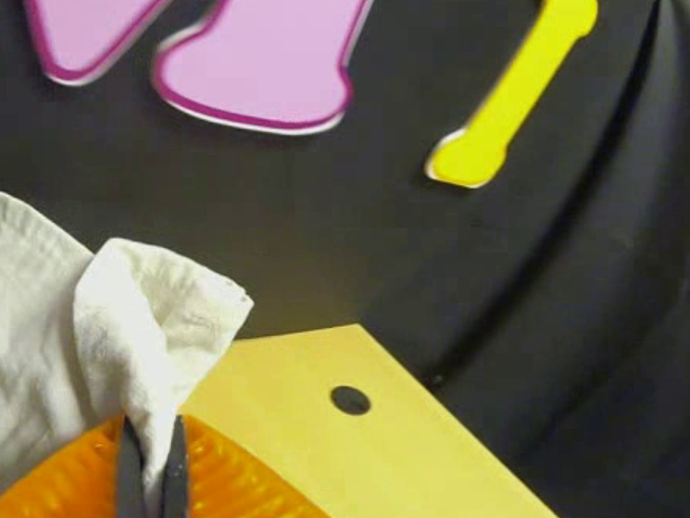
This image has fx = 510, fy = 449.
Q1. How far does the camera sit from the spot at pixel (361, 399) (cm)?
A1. Roughly 62.4 cm.

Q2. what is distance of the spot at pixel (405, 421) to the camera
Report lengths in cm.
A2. The spot at pixel (405, 421) sits about 63.6 cm away.

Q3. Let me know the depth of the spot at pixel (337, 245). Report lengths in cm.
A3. It's 47.3 cm away.

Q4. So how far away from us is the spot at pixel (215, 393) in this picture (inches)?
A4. Roughly 19.8 in.

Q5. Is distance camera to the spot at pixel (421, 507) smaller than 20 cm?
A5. No

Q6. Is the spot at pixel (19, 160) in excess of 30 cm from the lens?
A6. No

